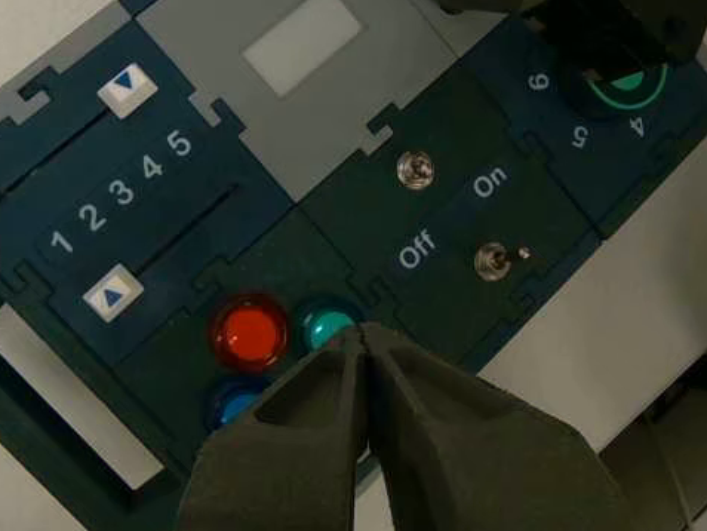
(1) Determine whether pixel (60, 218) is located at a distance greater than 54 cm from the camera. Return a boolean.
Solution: false
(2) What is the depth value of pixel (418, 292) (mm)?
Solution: about 278 mm
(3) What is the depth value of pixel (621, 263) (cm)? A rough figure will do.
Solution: about 41 cm
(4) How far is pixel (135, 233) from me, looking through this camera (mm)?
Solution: about 246 mm
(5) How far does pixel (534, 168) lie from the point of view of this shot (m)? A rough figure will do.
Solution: about 0.29 m
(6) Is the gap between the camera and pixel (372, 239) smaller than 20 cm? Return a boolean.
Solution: false
